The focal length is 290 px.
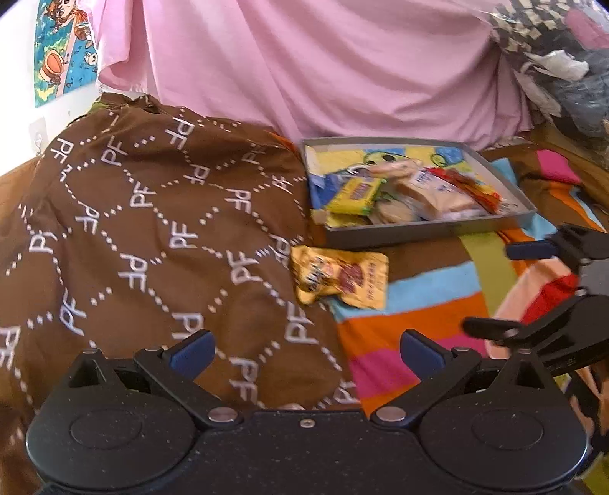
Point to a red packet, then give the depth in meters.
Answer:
(477,194), 0.380 meters

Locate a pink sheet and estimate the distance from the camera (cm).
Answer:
[324, 67], 45.0 cm

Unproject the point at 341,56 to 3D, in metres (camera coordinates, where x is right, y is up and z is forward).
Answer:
(0.067, 0.359, 0.448)

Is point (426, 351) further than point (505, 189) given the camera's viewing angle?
No

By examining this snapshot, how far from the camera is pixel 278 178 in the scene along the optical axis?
0.363 m

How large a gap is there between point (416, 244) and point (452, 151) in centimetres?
31.7

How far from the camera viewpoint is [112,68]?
14.82 inches

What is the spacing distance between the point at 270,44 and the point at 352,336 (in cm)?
48.6

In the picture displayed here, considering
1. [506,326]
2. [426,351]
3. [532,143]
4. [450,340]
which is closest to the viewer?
[426,351]

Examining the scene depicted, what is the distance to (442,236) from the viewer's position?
1.141 feet

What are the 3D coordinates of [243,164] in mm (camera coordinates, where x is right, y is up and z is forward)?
(-77, 106, 348)

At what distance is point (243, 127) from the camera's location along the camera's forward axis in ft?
1.286

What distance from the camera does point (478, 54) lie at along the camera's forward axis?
0.458m

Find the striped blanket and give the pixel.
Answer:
(412, 325)

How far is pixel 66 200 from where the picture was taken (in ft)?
0.657

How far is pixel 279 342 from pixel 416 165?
1.091 feet

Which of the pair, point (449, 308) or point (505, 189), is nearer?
point (449, 308)

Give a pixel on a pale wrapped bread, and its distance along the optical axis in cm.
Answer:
(435, 192), 36.0 cm

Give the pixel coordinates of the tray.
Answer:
[427,229]

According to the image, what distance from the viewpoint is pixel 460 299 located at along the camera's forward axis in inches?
11.74

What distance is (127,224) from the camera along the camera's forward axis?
24.7 cm

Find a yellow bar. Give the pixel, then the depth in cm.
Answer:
(356,196), 36.3 cm

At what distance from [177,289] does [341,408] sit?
0.175 meters
